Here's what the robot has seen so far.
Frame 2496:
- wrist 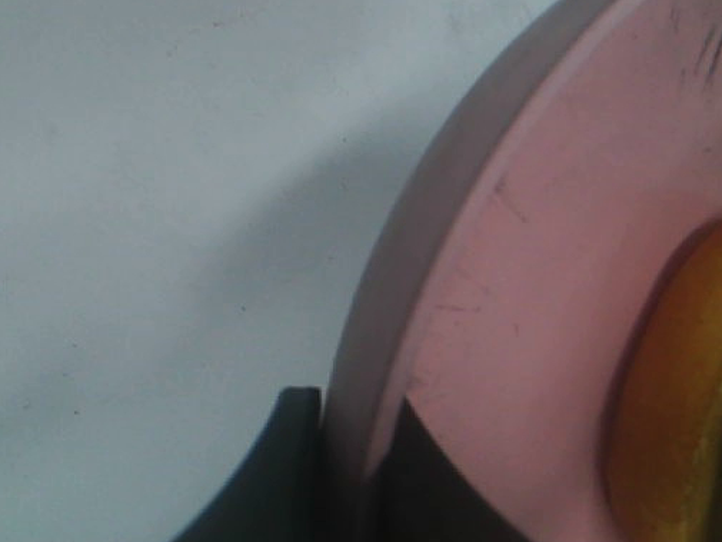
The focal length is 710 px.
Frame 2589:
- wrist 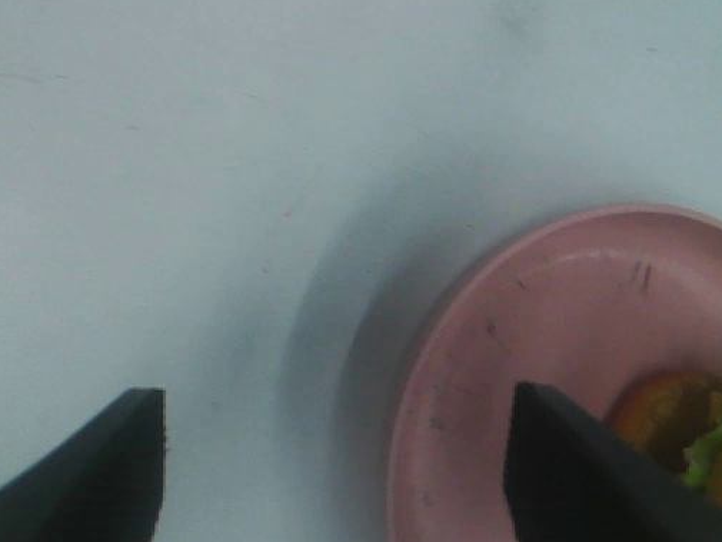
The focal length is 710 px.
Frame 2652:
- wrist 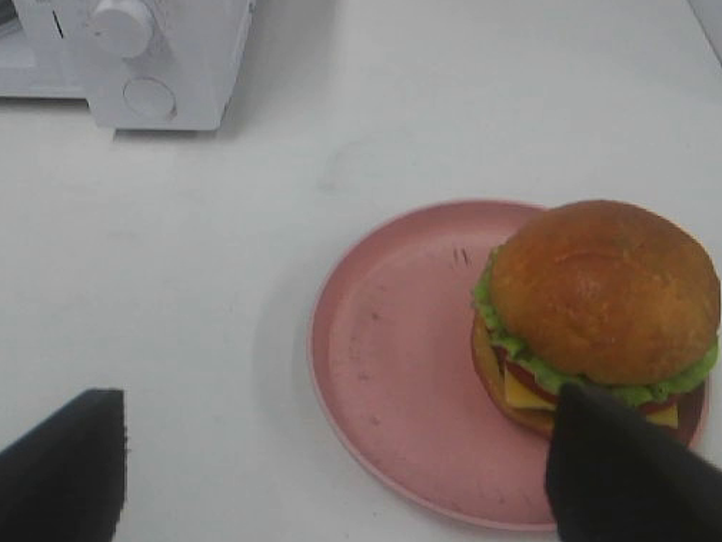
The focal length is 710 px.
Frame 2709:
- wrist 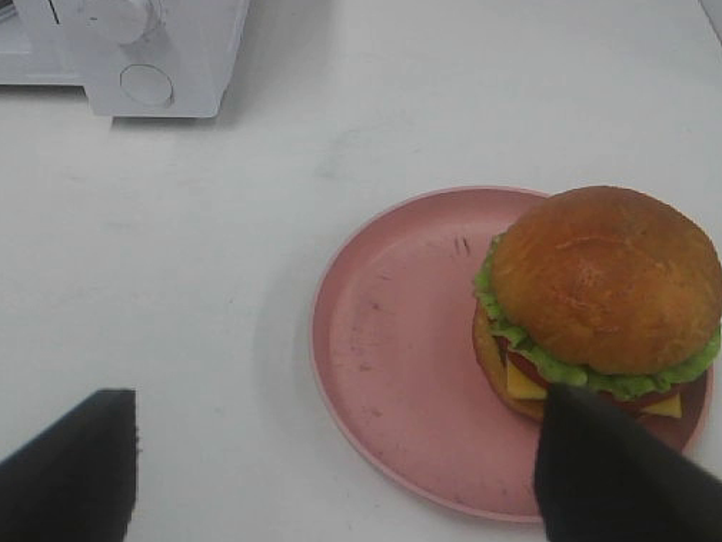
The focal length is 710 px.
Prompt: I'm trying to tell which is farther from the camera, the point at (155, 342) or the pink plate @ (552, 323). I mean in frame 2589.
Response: Seen from the camera, of the point at (155, 342) and the pink plate @ (552, 323) the further one is the pink plate @ (552, 323).

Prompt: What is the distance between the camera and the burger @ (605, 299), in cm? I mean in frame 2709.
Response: The picture puts the burger @ (605, 299) at a depth of 31.4 cm.

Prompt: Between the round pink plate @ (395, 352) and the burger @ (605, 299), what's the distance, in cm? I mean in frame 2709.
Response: The 3D distance between the round pink plate @ (395, 352) and the burger @ (605, 299) comes to 13.0 cm.

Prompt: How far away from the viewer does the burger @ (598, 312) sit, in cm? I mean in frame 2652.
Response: The depth of the burger @ (598, 312) is 31.6 cm.

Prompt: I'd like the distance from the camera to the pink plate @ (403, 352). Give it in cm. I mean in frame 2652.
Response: The camera is separated from the pink plate @ (403, 352) by 40.9 cm.

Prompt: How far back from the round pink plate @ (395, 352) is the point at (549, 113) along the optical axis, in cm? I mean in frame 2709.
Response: Measured from the camera, the point at (549, 113) sits behind the round pink plate @ (395, 352) by 13.2 cm.

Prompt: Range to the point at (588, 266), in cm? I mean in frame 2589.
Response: Along the camera's viewing axis, the point at (588, 266) is 27.8 cm out.

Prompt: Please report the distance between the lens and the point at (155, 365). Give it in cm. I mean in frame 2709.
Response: The point at (155, 365) has a depth from the camera of 40.5 cm.

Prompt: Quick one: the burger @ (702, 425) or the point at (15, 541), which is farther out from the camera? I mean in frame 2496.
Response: For the point at (15, 541) versus the burger @ (702, 425), the deeper object is the point at (15, 541).

